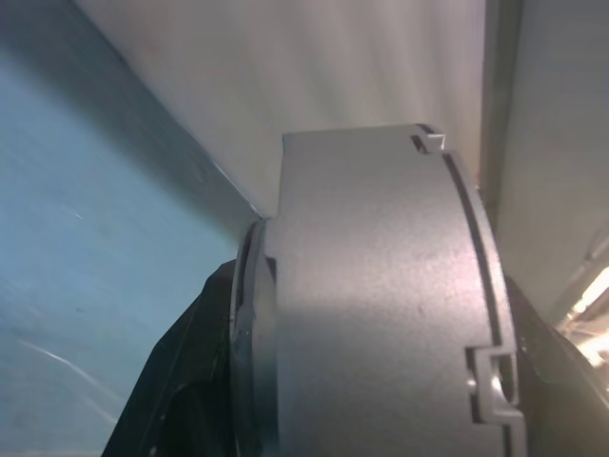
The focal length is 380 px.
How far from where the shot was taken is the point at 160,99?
0.45m

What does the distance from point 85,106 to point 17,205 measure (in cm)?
14.5

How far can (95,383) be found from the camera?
16.0cm

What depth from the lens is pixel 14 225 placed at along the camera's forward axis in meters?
0.17

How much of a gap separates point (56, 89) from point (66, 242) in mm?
140

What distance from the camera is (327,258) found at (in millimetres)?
63

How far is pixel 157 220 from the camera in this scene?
0.30 metres

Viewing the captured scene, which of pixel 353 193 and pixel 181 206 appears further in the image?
pixel 181 206

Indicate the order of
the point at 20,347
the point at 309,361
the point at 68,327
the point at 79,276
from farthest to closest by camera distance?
1. the point at 79,276
2. the point at 68,327
3. the point at 20,347
4. the point at 309,361

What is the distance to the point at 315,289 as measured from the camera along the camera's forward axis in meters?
0.06

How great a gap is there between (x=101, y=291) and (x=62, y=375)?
5.5cm

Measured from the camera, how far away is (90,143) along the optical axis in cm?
26.4

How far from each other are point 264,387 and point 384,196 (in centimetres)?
4.0

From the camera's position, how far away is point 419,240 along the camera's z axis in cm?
6.5

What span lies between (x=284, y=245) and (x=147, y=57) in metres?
0.43

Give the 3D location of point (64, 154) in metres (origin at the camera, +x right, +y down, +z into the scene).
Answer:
(-0.151, -0.049, 0.227)

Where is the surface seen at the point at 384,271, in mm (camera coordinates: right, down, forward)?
(13, 7, 62)

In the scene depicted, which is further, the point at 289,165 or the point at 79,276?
the point at 79,276

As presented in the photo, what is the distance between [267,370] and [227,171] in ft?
1.74

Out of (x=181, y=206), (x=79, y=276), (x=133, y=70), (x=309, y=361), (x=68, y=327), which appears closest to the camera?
(x=309, y=361)

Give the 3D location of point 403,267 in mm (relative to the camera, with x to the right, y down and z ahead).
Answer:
(16, 6, 63)

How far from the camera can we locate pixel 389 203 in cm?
6.8

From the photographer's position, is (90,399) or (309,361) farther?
(90,399)
